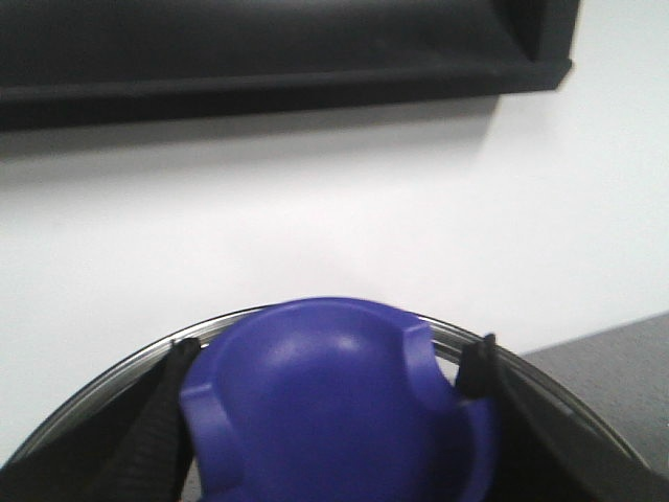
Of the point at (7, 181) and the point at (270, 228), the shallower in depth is the point at (7, 181).
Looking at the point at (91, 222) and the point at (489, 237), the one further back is the point at (489, 237).
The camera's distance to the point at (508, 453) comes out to 8.4 centimetres.
